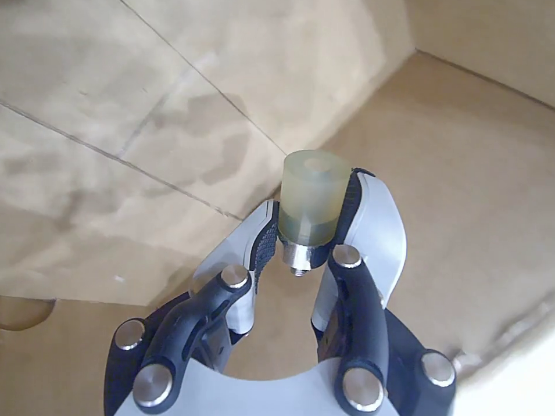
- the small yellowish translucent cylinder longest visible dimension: 38 mm
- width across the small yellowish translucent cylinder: 23 mm
